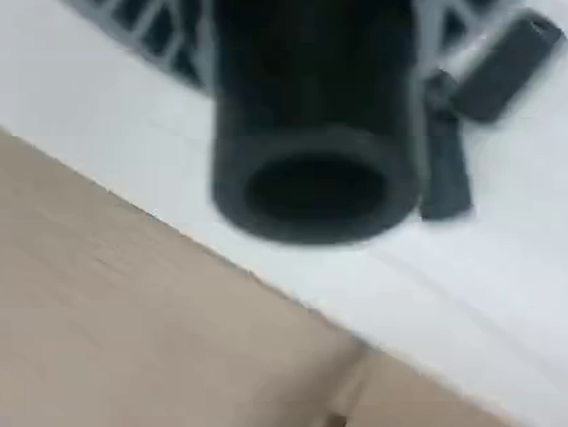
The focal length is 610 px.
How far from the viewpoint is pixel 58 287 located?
357 mm

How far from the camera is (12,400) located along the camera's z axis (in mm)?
333

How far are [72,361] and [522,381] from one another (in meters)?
0.26

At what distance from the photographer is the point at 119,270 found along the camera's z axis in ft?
1.20

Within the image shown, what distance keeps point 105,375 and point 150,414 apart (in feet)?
0.11

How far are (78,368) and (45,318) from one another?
0.114ft

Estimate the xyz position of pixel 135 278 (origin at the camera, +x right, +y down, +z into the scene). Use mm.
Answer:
(-89, 38, 366)

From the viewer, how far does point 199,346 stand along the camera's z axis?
0.36 m

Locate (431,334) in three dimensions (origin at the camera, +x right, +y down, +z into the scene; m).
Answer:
(0.088, 0.072, 0.377)

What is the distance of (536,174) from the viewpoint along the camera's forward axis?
385mm

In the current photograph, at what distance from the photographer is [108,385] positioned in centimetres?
34.2

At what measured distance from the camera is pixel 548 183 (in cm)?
38.5

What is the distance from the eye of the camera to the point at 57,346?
345mm

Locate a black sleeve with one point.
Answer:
(311, 85)
